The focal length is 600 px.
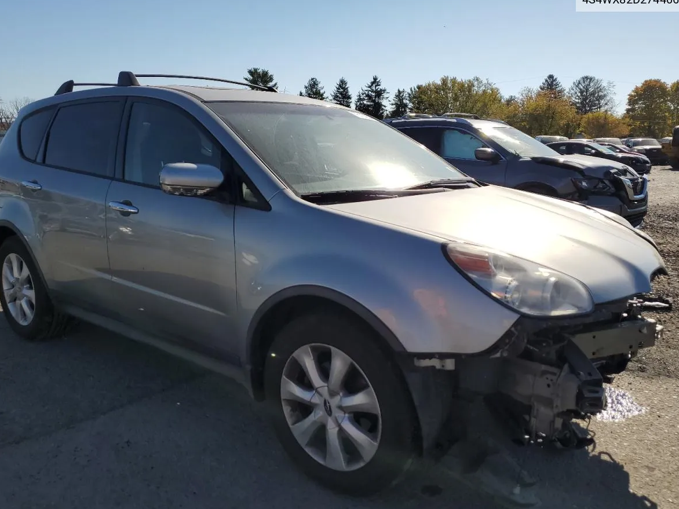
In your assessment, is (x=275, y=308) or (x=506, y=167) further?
(x=506, y=167)

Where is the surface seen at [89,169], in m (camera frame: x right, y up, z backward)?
(-1.62, 0.55, -3.90)

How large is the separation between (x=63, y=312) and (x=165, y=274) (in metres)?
1.52

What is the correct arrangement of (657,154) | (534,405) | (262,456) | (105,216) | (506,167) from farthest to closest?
(657,154) > (506,167) > (105,216) > (262,456) > (534,405)

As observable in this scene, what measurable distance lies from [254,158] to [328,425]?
1.34 meters

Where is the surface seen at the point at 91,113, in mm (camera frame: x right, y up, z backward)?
(-1687, 957, -4086)

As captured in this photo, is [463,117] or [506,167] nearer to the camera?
[506,167]

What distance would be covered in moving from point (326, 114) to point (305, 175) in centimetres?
95

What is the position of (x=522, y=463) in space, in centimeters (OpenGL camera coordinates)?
(90, -103, -293)

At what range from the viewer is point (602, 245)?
2.78 metres

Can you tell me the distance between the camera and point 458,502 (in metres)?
2.62

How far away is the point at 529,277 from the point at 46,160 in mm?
3585

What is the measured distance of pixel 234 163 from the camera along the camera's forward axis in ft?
9.87

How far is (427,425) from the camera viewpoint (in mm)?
2380

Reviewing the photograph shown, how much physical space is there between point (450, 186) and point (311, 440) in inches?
66.4

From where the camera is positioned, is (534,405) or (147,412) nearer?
(534,405)

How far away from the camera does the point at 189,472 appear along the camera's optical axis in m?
2.87

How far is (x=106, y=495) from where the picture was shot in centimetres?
268

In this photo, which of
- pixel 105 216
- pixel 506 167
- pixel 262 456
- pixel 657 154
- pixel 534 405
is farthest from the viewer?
pixel 657 154

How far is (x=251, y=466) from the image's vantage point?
2.93m

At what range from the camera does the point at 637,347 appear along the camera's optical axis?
265 centimetres

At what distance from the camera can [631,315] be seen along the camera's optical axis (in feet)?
8.88

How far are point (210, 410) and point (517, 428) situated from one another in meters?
1.85
